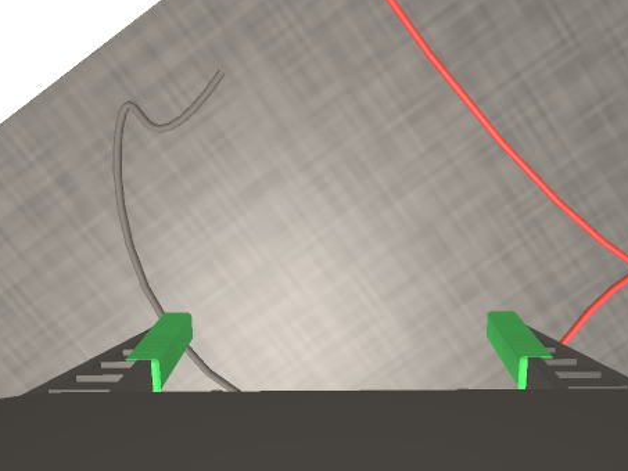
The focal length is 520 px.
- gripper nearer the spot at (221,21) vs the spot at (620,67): the spot at (221,21)
